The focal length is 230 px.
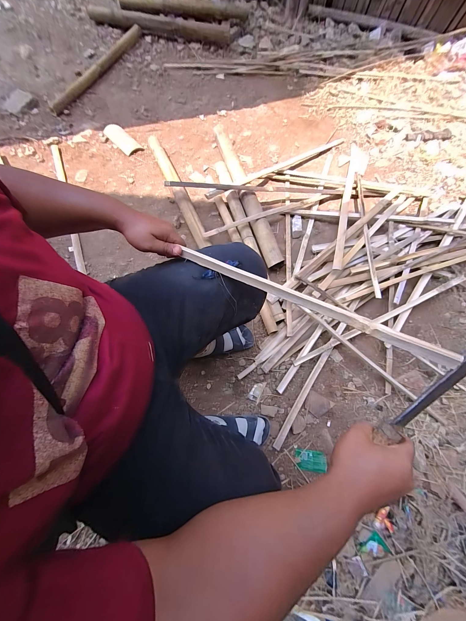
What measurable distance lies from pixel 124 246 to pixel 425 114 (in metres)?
1.847

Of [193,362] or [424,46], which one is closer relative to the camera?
[193,362]

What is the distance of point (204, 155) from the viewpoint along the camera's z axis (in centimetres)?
112.9

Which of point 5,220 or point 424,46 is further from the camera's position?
point 424,46

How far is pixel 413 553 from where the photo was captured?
0.628 metres

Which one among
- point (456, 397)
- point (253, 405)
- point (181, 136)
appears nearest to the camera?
point (253, 405)

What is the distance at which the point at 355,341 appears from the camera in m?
0.889

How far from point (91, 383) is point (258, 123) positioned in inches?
59.43

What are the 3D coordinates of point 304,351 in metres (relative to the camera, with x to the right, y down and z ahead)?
(0.261, 0.152, 0.826)

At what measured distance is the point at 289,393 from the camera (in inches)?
31.04

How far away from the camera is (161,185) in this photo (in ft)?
3.370

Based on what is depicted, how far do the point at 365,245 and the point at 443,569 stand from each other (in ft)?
3.414

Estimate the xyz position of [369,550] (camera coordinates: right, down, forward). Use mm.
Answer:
(385, 677, 635)

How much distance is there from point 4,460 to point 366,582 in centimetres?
91.8

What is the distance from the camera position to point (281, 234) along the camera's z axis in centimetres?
99.1

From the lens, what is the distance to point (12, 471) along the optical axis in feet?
0.544

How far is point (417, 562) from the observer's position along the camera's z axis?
2.034ft

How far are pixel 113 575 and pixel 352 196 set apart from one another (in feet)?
4.485

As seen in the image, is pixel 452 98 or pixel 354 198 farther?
pixel 452 98

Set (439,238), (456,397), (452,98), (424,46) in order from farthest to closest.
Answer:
(424,46) → (452,98) → (439,238) → (456,397)

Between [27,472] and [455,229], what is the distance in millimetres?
1495

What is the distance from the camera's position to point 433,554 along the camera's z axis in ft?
2.038

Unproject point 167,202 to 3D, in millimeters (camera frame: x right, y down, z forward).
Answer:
(-288, -472, 1013)
